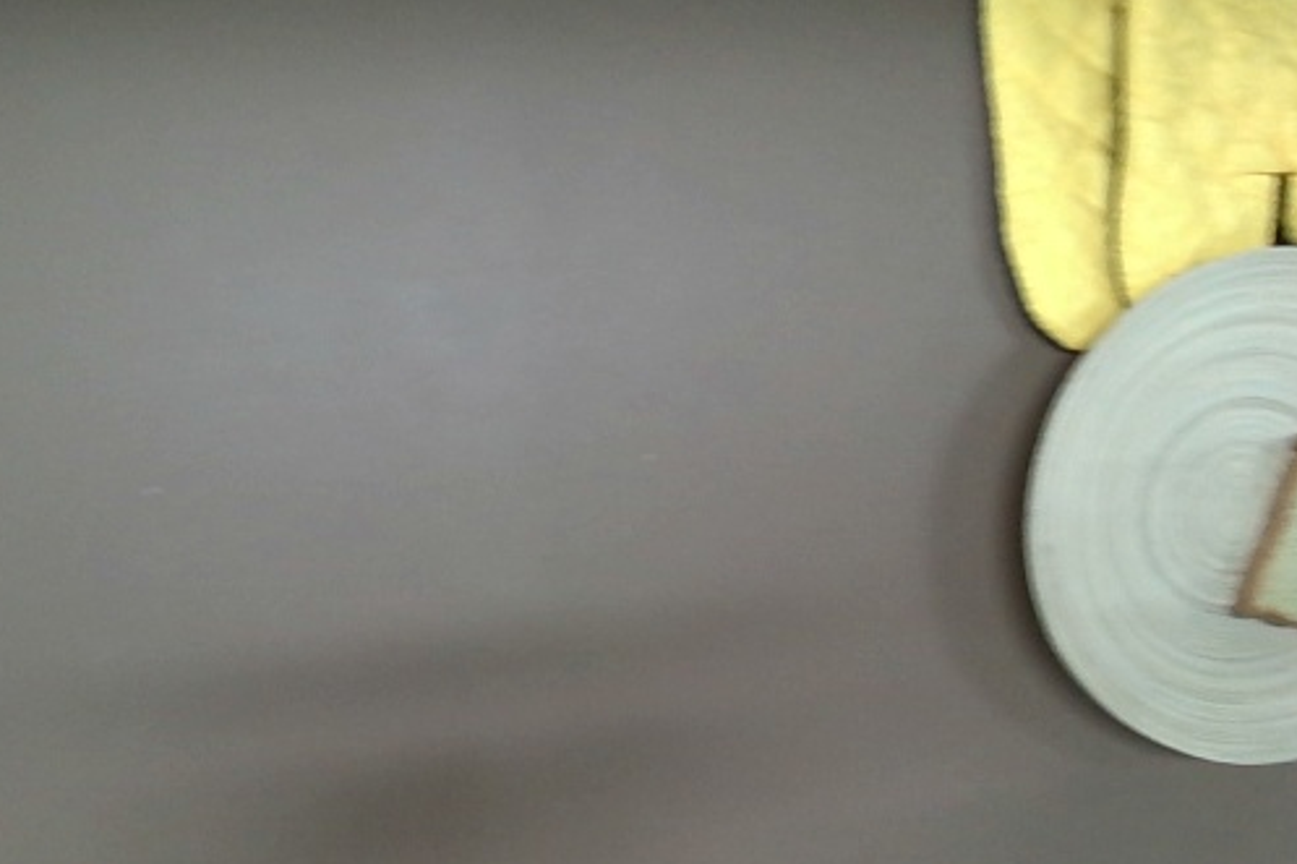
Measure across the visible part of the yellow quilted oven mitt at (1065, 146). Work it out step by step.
Real size ≈ 6.4 cm
Edges: (995, 148), (1110, 146)
Size in the image = sqrt((1110 - 995)^2 + (148 - 146)^2) = 115 px
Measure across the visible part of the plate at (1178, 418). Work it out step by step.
Real size ≈ 28.1 cm
Edges: (1191, 272), (1191, 753)
Size in the image = 753 - 272 = 481 px
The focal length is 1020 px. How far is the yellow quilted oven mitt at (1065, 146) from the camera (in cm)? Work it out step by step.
Distance = focal length * real size / size in the image = 1020 * 6.4 / 115 = 56.8 cm
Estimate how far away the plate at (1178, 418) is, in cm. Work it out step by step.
Distance = focal length * real size / size in the image = 1020 * 28.1 / 481 = 59.6 cm
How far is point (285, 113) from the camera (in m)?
0.543
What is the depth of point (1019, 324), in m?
0.586
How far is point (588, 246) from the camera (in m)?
0.563
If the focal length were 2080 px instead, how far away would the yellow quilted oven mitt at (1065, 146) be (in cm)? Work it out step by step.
Distance = focal length * real size / size in the image = 2080 * 6.4 / 115 = 115.8 cm
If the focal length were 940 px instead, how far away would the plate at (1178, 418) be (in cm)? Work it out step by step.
Distance = focal length * real size / size in the image = 940 * 28.1 / 481 = 54.9 cm
